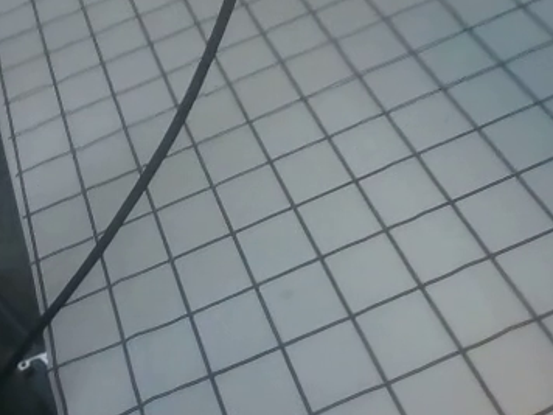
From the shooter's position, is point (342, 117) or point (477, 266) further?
point (342, 117)

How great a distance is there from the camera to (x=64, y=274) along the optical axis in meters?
0.569

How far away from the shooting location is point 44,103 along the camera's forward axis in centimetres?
71.7

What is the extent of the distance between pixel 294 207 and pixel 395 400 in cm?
15.7

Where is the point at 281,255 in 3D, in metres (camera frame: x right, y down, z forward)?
(0.003, 0.027, 0.532)

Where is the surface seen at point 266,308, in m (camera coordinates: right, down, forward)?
(-0.006, 0.055, 0.506)

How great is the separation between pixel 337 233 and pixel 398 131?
0.295 ft

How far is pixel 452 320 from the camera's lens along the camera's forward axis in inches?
18.32

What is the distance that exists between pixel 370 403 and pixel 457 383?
0.138ft

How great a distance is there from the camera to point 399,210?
533mm

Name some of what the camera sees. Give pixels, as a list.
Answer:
- cable (160, 156)

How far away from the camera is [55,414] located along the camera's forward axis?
48.6 cm

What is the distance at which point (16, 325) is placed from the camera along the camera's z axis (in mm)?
529

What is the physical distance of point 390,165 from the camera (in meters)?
0.564

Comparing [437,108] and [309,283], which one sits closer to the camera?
[309,283]

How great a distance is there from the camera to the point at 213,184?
23.48 inches

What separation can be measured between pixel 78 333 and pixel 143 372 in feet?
0.186

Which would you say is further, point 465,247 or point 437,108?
point 437,108
